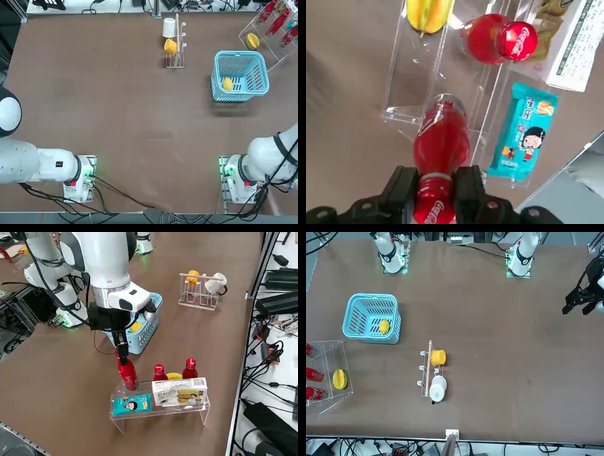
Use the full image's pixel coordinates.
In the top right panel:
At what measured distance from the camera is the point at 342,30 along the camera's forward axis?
385mm

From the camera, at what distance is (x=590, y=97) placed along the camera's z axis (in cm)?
46.6

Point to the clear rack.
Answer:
(419, 49)

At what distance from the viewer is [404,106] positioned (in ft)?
1.43

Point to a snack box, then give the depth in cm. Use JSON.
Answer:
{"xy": [579, 19], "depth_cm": 17.5}

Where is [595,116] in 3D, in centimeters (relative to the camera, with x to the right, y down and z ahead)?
(29.2, 1.0, 48.0)

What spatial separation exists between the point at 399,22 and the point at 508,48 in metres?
0.28

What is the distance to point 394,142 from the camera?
0.46 meters

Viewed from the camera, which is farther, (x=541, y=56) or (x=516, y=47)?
(x=541, y=56)

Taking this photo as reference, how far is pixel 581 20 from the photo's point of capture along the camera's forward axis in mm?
175

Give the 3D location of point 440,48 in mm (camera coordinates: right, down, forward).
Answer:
(-25, -114, 411)

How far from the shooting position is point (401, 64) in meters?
0.41

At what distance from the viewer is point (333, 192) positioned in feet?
1.56

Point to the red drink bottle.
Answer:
(440, 156)

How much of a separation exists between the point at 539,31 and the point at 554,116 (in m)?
0.29

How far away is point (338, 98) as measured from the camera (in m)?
0.42

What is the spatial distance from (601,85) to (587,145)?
0.430ft

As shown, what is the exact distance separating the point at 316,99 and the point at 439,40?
0.812 ft

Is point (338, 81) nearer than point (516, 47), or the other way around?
point (516, 47)

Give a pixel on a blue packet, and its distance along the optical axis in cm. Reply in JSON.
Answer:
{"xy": [523, 133], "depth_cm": 26.7}

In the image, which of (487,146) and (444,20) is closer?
(444,20)
